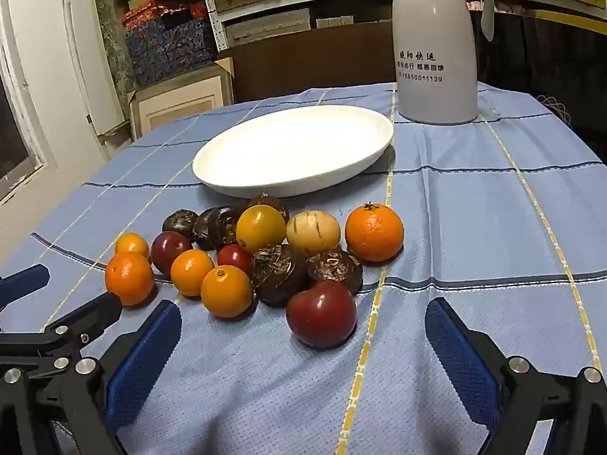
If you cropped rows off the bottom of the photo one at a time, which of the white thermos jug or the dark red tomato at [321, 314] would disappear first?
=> The dark red tomato.
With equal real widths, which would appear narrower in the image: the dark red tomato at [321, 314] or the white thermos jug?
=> The white thermos jug.
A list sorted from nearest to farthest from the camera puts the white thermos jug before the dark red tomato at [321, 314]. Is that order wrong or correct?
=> Wrong.
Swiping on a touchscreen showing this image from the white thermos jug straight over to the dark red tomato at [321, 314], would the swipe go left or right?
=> Left.
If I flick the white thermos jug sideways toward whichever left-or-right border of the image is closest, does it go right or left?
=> Right.
